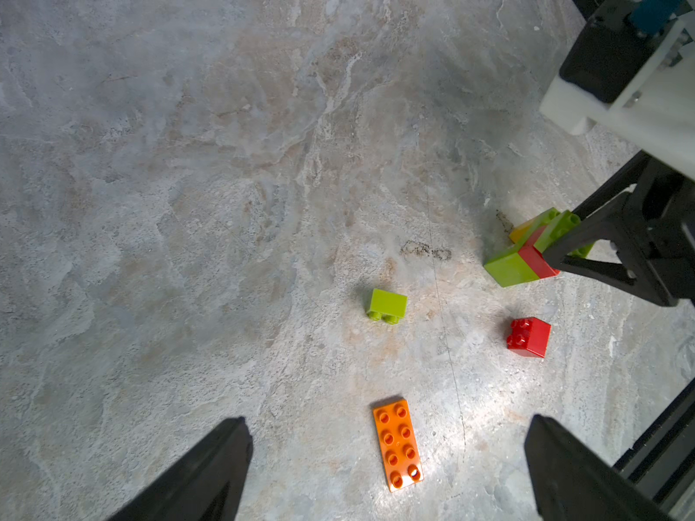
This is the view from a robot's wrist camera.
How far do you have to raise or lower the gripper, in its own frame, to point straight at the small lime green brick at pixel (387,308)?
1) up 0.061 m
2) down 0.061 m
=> 2
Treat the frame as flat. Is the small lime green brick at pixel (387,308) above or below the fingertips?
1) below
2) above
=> 2
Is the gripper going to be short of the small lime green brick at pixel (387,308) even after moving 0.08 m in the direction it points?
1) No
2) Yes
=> 2
